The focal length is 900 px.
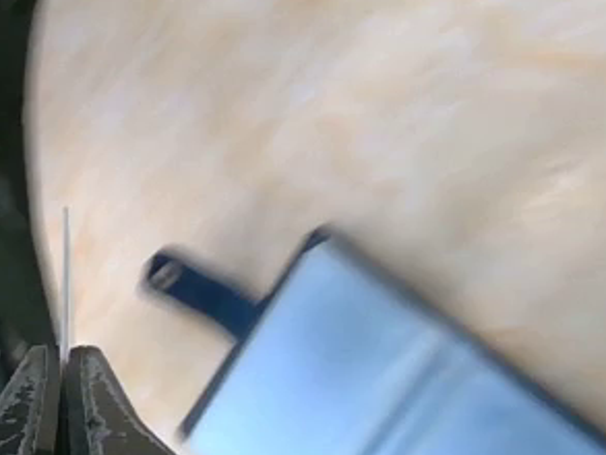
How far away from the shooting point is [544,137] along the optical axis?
12.78 inches

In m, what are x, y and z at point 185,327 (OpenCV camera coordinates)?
(-0.052, 0.044, 0.391)

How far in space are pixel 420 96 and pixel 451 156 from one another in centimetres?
2.9

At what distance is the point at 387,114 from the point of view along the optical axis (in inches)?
14.27

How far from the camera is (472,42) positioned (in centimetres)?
35.0

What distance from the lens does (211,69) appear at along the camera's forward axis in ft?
1.40

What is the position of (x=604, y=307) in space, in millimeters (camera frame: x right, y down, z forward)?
(88, 24, 298)

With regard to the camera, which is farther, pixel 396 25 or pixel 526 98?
pixel 396 25

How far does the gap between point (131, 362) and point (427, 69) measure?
0.586 ft

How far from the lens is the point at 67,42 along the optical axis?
0.50 metres

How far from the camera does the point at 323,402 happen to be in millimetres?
330

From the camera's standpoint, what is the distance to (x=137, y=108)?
0.45 meters

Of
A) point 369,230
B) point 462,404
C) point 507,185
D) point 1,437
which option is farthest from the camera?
point 369,230

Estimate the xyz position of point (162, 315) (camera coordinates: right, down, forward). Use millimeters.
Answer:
(-64, 40, 400)

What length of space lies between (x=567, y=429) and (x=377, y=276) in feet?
0.27

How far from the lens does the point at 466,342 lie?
31.3 cm

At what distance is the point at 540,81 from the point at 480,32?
32mm

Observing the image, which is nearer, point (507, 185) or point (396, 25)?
point (507, 185)

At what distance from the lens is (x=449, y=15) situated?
1.179ft

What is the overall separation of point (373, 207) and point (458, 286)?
0.05 meters

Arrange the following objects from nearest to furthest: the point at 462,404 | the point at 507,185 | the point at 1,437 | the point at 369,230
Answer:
1. the point at 1,437
2. the point at 462,404
3. the point at 507,185
4. the point at 369,230

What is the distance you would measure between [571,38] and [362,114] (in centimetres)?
7.9
